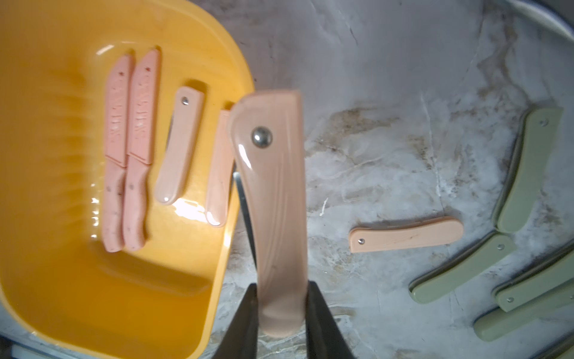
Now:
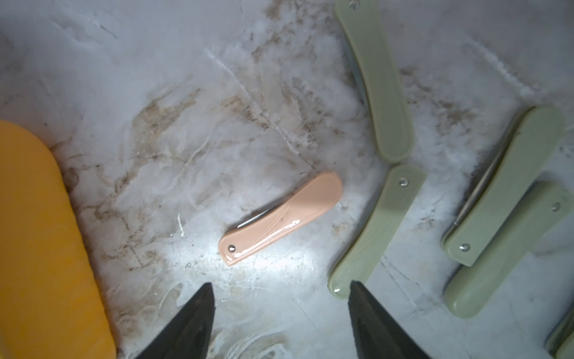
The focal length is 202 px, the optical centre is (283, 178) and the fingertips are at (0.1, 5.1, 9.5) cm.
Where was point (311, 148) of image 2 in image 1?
[450, 197]
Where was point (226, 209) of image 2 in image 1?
[365, 210]
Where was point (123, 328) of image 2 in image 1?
[230, 262]
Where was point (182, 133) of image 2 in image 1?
[366, 143]
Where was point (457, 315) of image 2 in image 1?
[481, 338]
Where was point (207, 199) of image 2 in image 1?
[356, 198]
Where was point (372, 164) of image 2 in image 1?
[482, 224]
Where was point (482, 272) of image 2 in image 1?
[511, 318]
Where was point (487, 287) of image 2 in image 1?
[509, 328]
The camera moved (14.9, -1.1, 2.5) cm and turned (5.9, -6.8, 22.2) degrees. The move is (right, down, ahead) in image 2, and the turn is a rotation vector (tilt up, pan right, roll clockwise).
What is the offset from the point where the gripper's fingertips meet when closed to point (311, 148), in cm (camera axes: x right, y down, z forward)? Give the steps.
Same point in image 1: (450, 197)
Lens distortion: small
Corrected for the turn = (450, 197) rotated by (-5.9, 6.8, -22.2) degrees = (492, 144)
Disparity in x = 492 − 311 = 181 px
Pixels from centre = 492 − 283 = 209 px
Depth = (focal length × move right − pixels from centre × move ahead) / disparity = (202 × 14.9 − 209 × 2.5) / 181 = (3009.8 − 522.5) / 181 = 2487.3 / 181 = 13.7 cm
Right of the camera = (x − centre x) × depth / focal length = (311 − 283) × 13.7 / 202 = 1.9 cm
Down from the camera = (y − centre y) × depth / focal length = (148 − 178) × 13.7 / 202 = -2.0 cm
From the fingertips = (right, down, depth) − fingertips = (1.9, -2.0, 13.7) − (0.1, 5.1, 9.5) = (1.8, -7.1, 4.2) cm
Would closing now pinch that exact spot? no
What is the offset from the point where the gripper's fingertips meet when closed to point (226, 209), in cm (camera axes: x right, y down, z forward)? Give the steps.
Same point in image 1: (365, 210)
Lens distortion: small
Corrected for the turn = (365, 210) rotated by (-5.9, 6.8, -22.2) degrees = (406, 193)
Disparity in x = 406 − 226 = 180 px
Pixels from centre = 406 − 283 = 123 px
Depth = (focal length × move right − pixels from centre × move ahead) / disparity = (202 × 14.9 − 123 × 2.5) / 180 = (3009.8 − 307.5) / 180 = 2702.3 / 180 = 15.0 cm
Right of the camera = (x − centre x) × depth / focal length = (226 − 283) × 15.0 / 202 = -4.2 cm
Down from the camera = (y − centre y) × depth / focal length = (209 − 178) × 15.0 / 202 = 2.3 cm
From the fingertips = (right, down, depth) − fingertips = (-4.2, 2.3, 15.0) − (0.1, 5.1, 9.5) = (-4.3, -2.8, 5.5) cm
Would closing now pinch that exact spot? no
